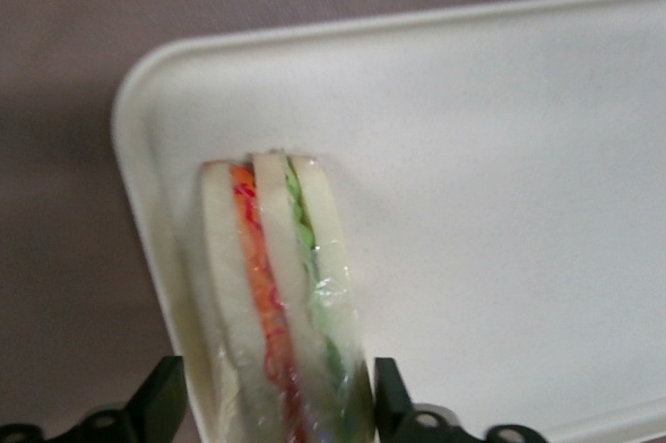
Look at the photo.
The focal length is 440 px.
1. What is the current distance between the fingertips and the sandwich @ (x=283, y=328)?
31 mm
